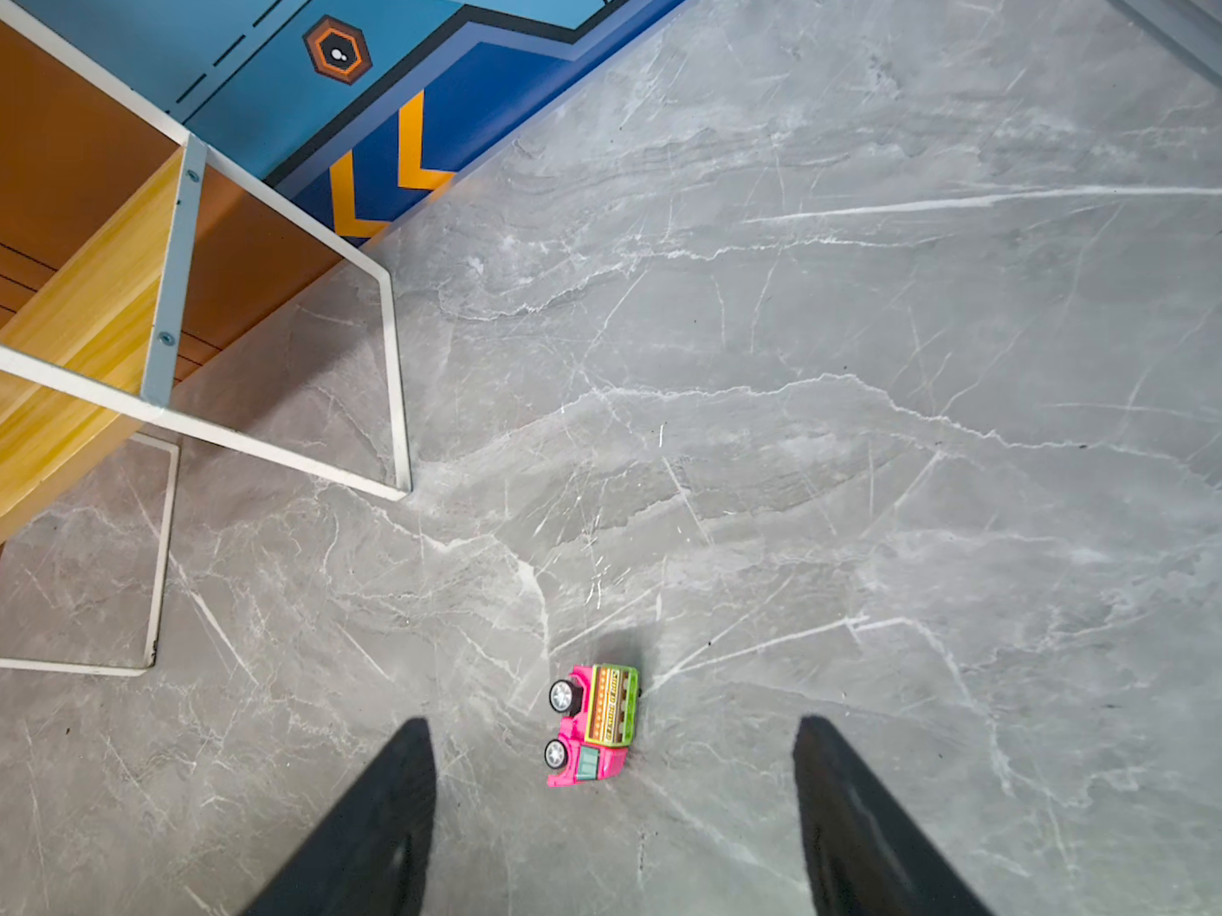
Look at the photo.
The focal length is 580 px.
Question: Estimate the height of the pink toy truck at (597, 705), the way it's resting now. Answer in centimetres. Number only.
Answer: 3.0

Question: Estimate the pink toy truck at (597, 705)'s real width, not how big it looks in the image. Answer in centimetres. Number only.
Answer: 3.2

